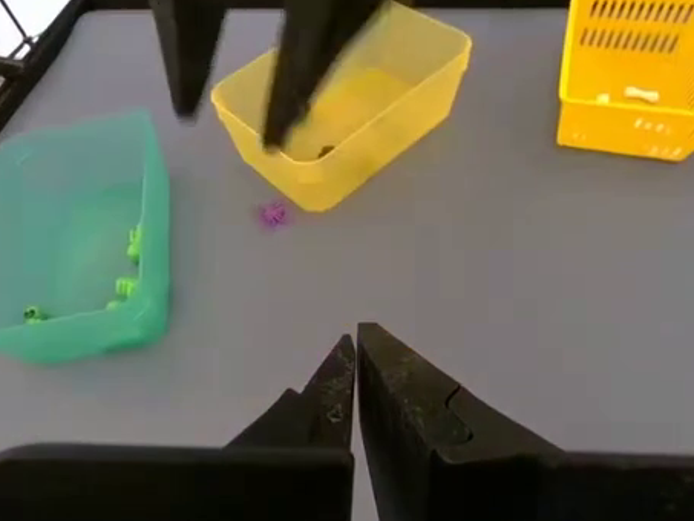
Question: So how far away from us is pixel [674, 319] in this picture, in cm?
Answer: 34 cm.

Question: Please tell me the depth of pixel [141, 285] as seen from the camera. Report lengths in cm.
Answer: 31 cm.

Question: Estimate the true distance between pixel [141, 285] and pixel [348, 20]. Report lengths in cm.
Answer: 21 cm.

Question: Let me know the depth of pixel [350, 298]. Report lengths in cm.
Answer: 36 cm.

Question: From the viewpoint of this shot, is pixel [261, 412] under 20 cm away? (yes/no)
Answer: No.

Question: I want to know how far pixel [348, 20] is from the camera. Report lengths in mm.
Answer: 172 mm.

